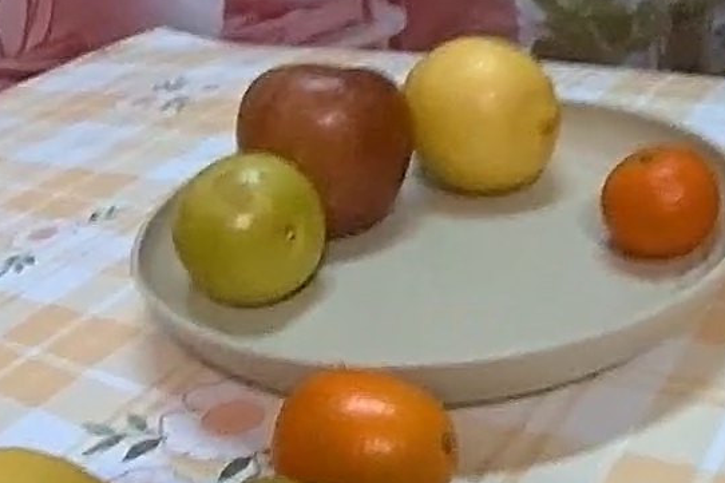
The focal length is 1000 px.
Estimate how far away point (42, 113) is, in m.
0.59
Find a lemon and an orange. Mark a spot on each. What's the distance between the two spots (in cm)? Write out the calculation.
Lemon: pixel (482, 98), depth ≈ 34.1 cm
Orange: pixel (377, 436), depth ≈ 21.1 cm
Gap in the image plane ≈ 10.9 cm
Depth gap = 34.1 − 21.1 = 13.0 cm
Total distance = √(gap in the image plane² + depth gap²) = √(10.9² + 13.0²) = 17.0 cm
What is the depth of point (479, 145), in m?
0.34
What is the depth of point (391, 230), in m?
0.35
